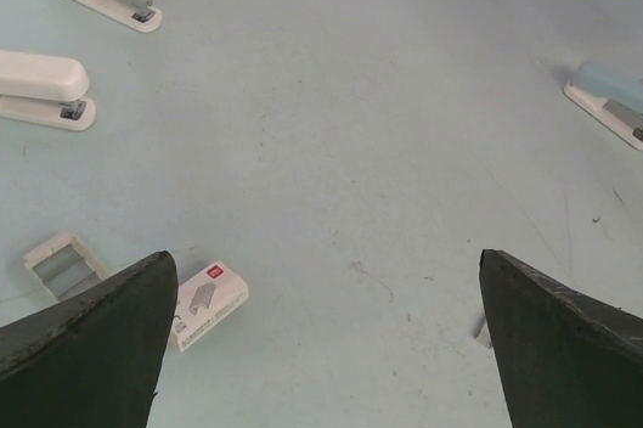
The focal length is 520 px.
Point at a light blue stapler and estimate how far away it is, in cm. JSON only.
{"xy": [636, 107], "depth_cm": 51.9}
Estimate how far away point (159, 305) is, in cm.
13.4
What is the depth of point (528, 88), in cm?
55.4
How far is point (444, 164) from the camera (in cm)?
45.9
